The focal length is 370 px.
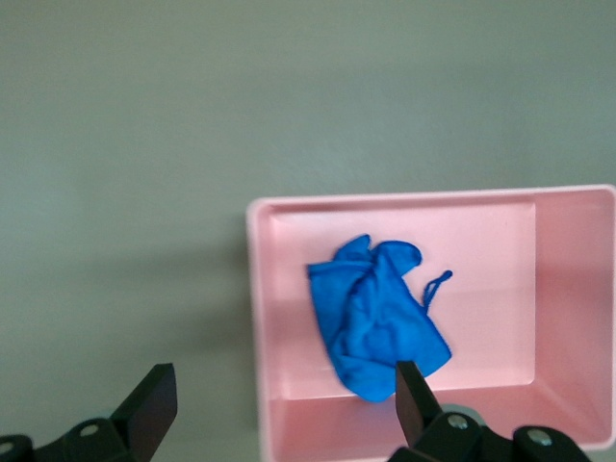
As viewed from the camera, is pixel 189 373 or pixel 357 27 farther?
pixel 189 373

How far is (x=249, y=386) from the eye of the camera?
42.4 cm

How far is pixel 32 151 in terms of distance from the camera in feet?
1.285

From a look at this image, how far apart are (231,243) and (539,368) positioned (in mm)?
376

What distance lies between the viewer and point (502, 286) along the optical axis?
419 mm

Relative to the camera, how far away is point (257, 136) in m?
0.397

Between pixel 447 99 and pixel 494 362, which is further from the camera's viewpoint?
pixel 494 362

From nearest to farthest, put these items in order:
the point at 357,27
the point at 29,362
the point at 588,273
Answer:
the point at 588,273, the point at 357,27, the point at 29,362

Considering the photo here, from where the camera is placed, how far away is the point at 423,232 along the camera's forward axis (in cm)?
41.2

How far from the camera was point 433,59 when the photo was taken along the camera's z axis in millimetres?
394

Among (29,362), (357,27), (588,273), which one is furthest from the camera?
(29,362)

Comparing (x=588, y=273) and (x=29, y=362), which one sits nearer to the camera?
(x=588, y=273)

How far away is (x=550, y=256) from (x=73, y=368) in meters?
0.538

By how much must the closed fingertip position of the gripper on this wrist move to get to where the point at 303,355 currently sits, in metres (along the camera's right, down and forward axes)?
(0.003, 0.081, 0.261)

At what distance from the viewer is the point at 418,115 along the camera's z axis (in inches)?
15.71

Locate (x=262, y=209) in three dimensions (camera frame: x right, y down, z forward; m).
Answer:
(-0.044, -0.021, 0.341)

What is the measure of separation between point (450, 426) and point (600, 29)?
482 mm

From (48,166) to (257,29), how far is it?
0.871 ft

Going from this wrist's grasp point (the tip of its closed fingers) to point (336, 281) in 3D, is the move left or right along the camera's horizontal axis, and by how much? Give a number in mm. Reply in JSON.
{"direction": "right", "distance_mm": 39}

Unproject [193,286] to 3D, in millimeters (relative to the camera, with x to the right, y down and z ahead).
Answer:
(-129, 60, 411)

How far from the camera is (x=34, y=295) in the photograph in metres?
0.407

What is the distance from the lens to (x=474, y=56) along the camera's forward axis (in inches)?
15.53

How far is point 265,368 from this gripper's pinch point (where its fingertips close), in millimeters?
173

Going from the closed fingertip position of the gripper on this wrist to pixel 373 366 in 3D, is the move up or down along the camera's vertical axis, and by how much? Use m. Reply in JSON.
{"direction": "down", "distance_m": 0.080}

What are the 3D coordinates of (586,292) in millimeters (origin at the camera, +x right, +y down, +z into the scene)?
(262, 57, 350)

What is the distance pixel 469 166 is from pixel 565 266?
14.0cm

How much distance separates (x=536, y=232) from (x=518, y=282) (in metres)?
0.059
